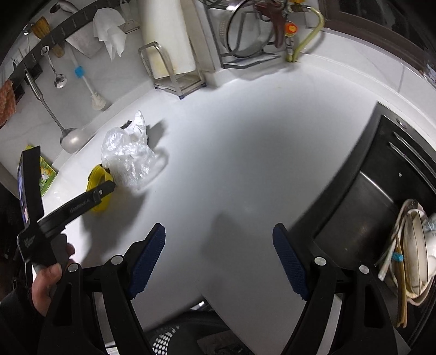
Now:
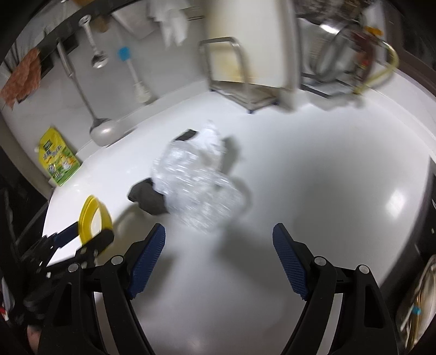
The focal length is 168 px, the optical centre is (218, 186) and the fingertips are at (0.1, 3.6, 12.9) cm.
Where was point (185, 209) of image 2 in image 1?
[123, 176]
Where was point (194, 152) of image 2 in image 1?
[123, 133]
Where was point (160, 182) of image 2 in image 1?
[105, 160]
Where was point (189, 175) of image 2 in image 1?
[122, 149]
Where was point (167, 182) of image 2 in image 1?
[109, 159]
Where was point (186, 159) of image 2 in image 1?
[118, 138]
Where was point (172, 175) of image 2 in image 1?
[112, 152]
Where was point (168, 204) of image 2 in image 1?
[113, 176]
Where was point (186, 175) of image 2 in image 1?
[120, 150]
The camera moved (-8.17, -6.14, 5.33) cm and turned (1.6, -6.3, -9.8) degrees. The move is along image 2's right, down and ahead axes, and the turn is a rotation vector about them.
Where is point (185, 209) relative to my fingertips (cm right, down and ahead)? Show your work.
Match in image 1: (123, 176)
Lens distortion: too large to triangulate
Depth ≈ 20.0 cm
Right of the camera ≈ -4.0 cm
Down from the camera ≈ 2.9 cm
Offset = (right, down, depth) - fingertips = (-4.0, 2.9, 20.0) - (0.1, 3.6, 12.9) = (-4.1, -0.7, 7.1) cm
Is that point where the fingertips would close? no
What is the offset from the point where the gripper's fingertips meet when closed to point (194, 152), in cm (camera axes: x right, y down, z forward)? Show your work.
Match in image 1: (123, 133)
Lens distortion: too large to triangulate
Depth ≈ 18.3 cm
Right of the camera = (x - centre x) * depth / focal length = (194 - 218) * 18.3 / 168 = -2.6 cm
Down from the camera = (y - centre y) * depth / focal length = (152 - 186) * 18.3 / 168 = -3.7 cm
Offset = (right, down, depth) - fingertips = (-2.6, -3.7, 18.3) - (0.1, 3.6, 12.9) = (-2.7, -7.3, 5.4) cm
Is that point where the fingertips would close? no
